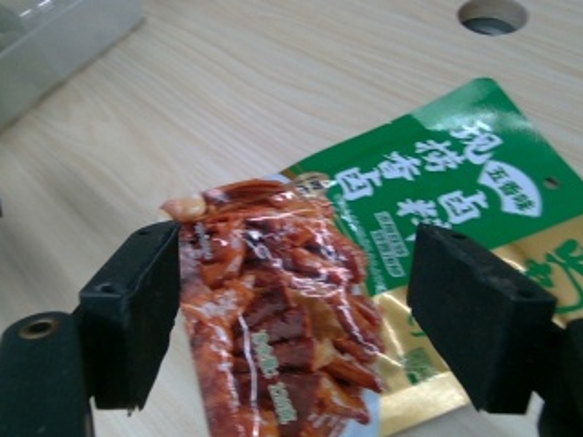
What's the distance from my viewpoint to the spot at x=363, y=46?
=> 31.5 centimetres.
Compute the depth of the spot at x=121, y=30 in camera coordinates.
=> 34.5 centimetres.
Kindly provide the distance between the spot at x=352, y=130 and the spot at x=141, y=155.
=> 15.0 centimetres.
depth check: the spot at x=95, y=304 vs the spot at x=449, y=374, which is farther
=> The spot at x=449, y=374.
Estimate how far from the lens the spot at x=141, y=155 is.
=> 27.7 centimetres.
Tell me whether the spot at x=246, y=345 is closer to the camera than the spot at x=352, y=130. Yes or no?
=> Yes.
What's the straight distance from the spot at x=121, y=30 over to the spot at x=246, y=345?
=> 30.8 centimetres.
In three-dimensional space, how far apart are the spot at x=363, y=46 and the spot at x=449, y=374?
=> 24.3 centimetres.
